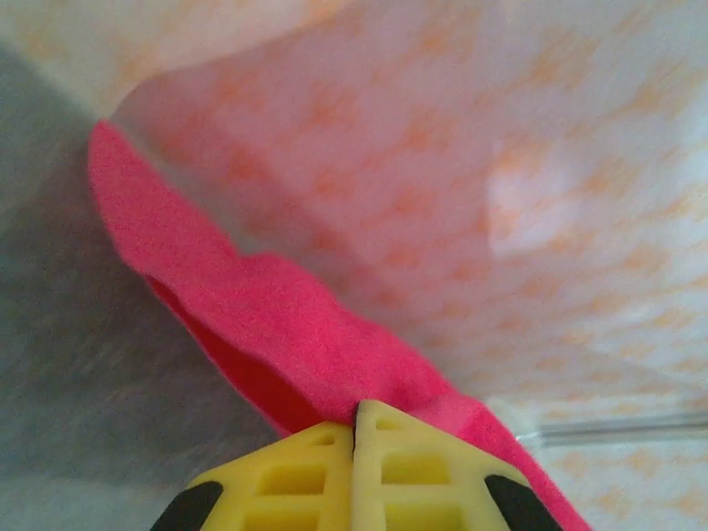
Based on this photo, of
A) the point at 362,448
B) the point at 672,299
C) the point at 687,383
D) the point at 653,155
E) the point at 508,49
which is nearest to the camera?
the point at 362,448

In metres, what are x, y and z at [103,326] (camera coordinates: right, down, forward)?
(-0.231, 0.057, 0.407)

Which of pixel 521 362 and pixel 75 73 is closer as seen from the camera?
pixel 75 73

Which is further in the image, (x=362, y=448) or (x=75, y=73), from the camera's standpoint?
(x=75, y=73)

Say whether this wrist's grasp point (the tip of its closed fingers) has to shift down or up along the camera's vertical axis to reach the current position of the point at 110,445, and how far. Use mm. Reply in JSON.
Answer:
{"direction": "down", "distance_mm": 123}

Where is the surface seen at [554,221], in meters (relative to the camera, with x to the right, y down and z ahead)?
(0.230, -0.050, 0.483)

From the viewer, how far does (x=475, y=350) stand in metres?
0.730

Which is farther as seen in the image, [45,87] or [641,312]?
[641,312]

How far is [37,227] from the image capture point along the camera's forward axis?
387 millimetres

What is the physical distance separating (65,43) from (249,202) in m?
0.233

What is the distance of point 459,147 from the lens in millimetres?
427

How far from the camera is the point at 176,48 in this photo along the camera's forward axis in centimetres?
39.0

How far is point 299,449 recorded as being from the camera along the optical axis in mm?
74

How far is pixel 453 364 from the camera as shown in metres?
0.780

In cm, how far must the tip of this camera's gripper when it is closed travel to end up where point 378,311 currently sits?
58.9

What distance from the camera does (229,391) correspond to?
491 mm

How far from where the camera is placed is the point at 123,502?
14.84 inches

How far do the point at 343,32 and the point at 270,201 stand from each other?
224 millimetres

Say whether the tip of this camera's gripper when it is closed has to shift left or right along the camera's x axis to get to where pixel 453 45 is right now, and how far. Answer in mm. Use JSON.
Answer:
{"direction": "right", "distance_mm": 84}

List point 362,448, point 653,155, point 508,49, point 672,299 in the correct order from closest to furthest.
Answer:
point 362,448 < point 508,49 < point 653,155 < point 672,299

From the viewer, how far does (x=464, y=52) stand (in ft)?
1.166

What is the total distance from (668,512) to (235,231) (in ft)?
2.860

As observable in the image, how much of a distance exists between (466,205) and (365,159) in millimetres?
125

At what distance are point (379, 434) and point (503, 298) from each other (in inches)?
22.39

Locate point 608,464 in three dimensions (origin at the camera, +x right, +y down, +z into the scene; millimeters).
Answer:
(511, 387, 845)

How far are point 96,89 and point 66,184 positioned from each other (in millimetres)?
104

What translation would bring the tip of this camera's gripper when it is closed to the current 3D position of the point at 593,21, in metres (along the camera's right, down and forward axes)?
(0.182, -0.218, 0.229)
